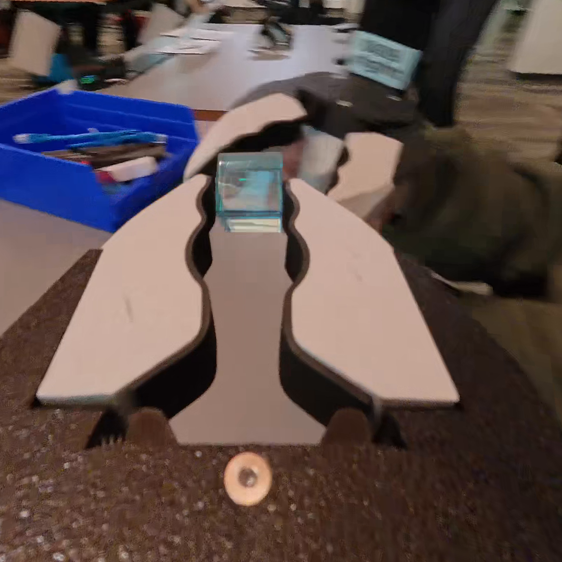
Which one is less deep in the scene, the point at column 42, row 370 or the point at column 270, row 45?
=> the point at column 42, row 370
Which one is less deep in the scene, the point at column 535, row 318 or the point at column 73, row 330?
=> the point at column 73, row 330
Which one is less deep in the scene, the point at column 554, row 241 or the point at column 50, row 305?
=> the point at column 50, row 305
